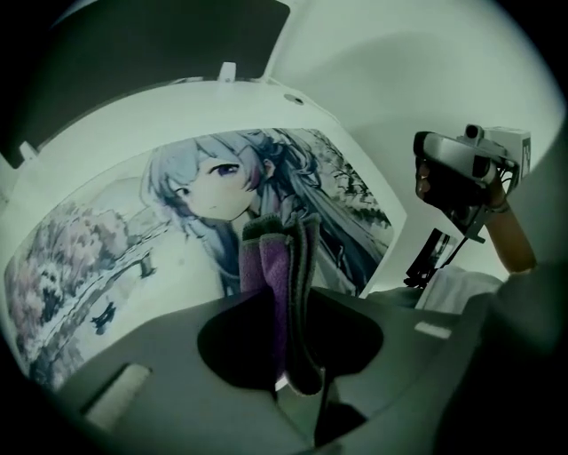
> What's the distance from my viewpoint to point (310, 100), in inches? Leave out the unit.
14.9
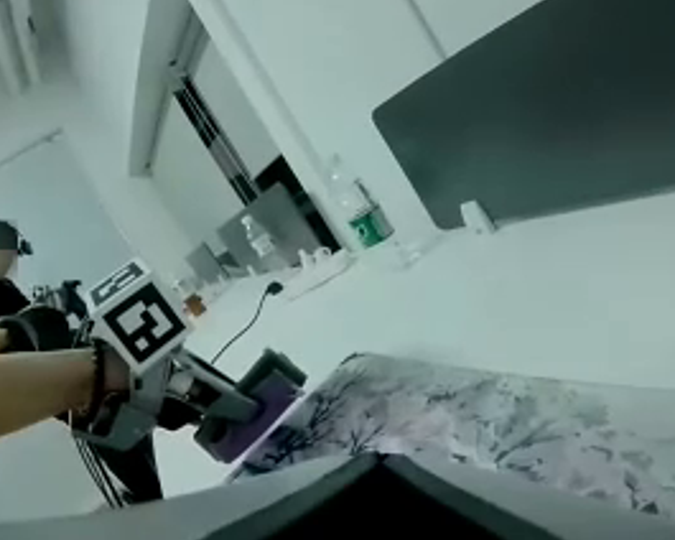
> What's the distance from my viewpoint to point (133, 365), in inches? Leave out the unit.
12.1
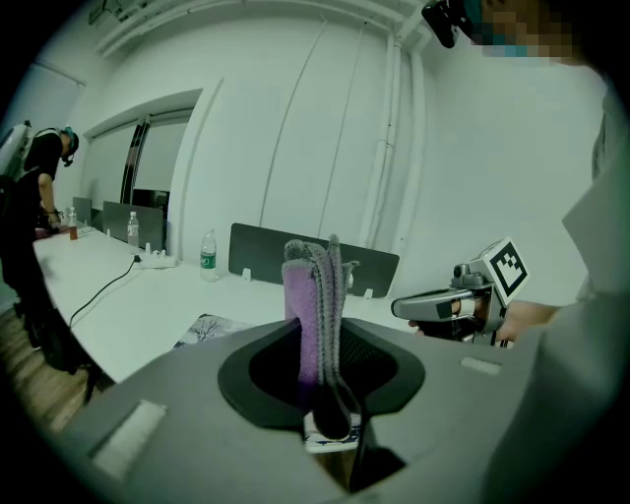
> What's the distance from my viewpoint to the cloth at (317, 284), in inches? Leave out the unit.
3.5
